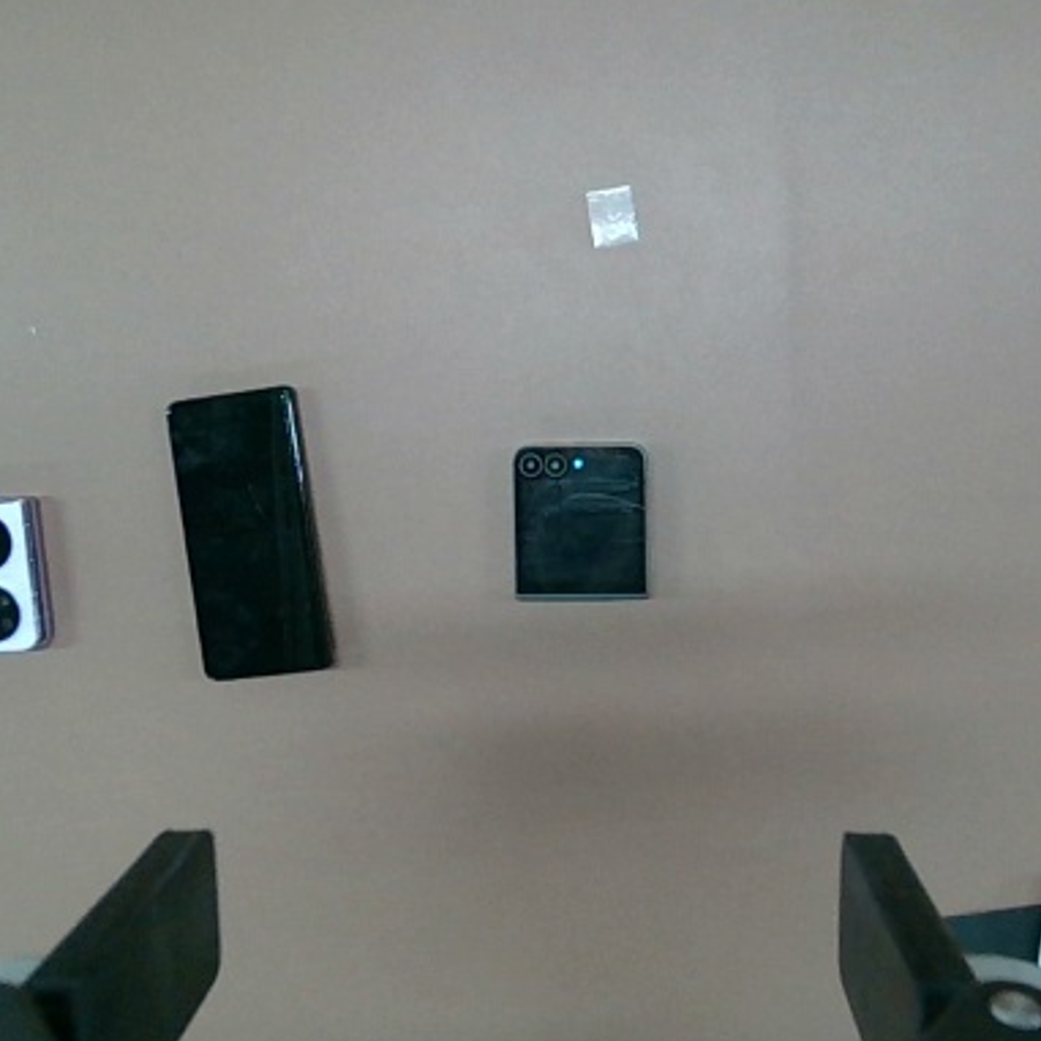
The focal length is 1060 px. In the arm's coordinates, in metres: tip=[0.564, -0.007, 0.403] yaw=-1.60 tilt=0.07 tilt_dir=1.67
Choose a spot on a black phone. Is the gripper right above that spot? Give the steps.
Black phone: at (581, 519)
Where the gripper would land: (630, 502)
Error right in the image ≈ -0.026 m
Error up in the image ≈ -0.009 m
Image right, in the arm's axes = (cos(yaw), sin(yaw)) = (cos(-1.60), sin(-1.60)) = (-0.029, -1.000)
Image up, in the arm's axes = (-sin(yaw), cos(yaw)) = (1.000, -0.029)
Move = error right · image right + error up · image up = -0.026 · (-0.029, -1.000) + (-0.009) · (1.000, -0.029) = (-0.008, 0.026) m
New position = tip + move = (0.564, -0.007) + (-0.008, 0.026) = (0.556, 0.019) m
Length of the move = √((-0.008)² + 0.026²) = 0.027 m
Lined up (within 0.02 m)? 0.027 ≥ 0.02, so no
